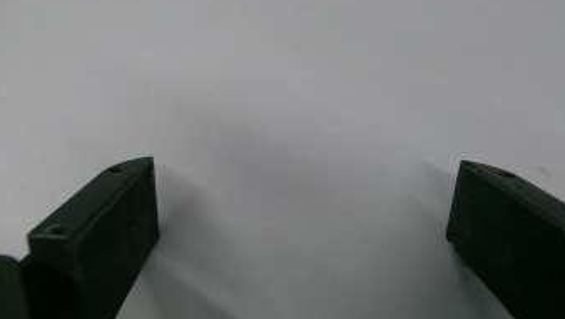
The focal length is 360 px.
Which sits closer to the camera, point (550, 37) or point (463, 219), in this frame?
Point (463, 219)

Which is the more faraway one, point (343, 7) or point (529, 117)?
Point (343, 7)

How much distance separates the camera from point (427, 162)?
11.3 cm

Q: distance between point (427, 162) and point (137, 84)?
9.8 cm

